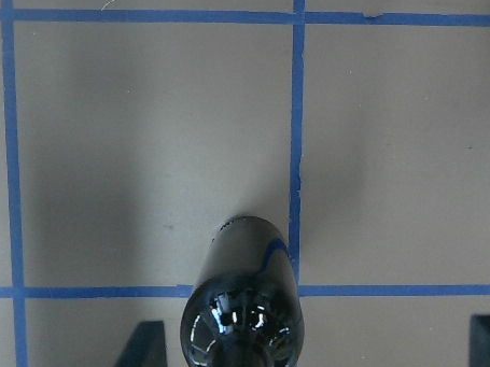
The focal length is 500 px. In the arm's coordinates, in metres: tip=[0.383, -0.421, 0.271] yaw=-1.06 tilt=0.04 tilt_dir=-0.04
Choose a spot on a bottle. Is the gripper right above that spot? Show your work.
Bottle: at (242, 320)
Spot straight below the gripper: (285, 194)
Offset right in the image ≈ -0.029 m
Offset up in the image ≈ -0.042 m
Image right, in the arm's axes = (cos(yaw), sin(yaw)) = (cos(-1.06), sin(-1.06)) = (0.489, -0.872)
Image up, in the arm's axes = (-sin(yaw), cos(yaw)) = (0.872, 0.489)
Move = offset right × image right + offset up × image up = -0.029 × (0.489, -0.872) + (-0.042) × (0.872, 0.489) = (-0.051, 0.005) m
Goal = tip + move = (0.383, -0.421) + (-0.051, 0.005) = (0.332, -0.416) m
Distance to move = √((-0.051)² + 0.005²) = 0.051 m
Lined up (within 0.02 m)? 0.051 ≥ 0.02, so no
